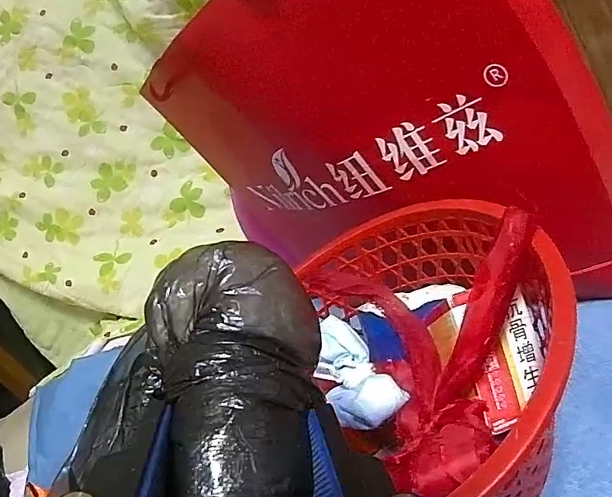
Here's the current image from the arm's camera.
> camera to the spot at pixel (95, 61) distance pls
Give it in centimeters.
About 107.1 centimeters from the camera.
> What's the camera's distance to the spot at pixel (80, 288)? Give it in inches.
The spot at pixel (80, 288) sits about 43.2 inches away.
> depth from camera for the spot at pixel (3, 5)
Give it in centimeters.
It's about 100.3 centimeters away.
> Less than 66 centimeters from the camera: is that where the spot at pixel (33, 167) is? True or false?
False
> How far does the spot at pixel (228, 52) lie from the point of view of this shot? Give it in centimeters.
28.2 centimeters, roughly.
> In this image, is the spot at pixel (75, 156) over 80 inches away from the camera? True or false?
False
